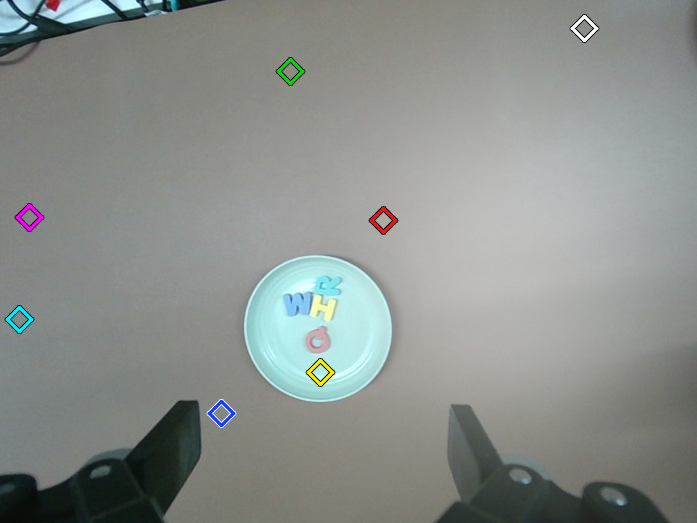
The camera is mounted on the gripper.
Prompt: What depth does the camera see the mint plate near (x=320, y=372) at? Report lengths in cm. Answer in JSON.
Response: {"answer_cm": 59.4}

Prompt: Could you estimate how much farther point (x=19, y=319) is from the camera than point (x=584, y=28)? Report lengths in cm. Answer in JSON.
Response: {"answer_cm": 9.4}

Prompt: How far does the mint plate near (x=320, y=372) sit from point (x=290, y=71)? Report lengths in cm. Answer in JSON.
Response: {"answer_cm": 41.8}

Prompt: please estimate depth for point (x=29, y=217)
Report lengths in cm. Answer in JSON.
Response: {"answer_cm": 62.1}

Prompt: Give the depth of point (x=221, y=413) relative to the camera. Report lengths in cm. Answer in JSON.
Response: {"answer_cm": 61.6}

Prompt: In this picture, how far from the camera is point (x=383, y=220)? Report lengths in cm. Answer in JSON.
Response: {"answer_cm": 57.7}

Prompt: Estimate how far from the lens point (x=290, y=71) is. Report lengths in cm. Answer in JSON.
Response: {"answer_cm": 57.4}

